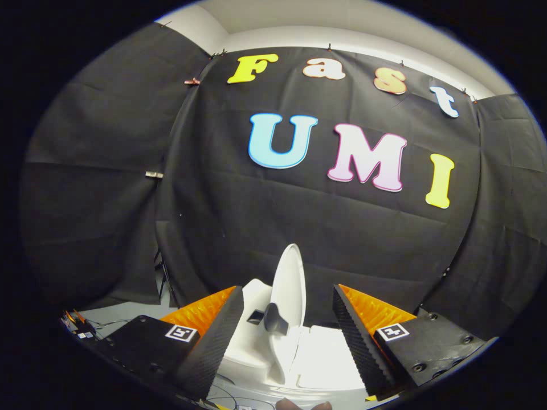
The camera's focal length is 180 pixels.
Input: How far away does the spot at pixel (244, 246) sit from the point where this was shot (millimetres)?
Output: 985
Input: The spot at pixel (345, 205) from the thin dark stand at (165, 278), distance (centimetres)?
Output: 120.8
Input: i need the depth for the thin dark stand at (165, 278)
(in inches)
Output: 37.7
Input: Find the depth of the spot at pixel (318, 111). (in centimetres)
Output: 80.5
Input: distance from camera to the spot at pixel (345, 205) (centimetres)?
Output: 82.7
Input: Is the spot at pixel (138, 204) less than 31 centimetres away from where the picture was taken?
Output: nope
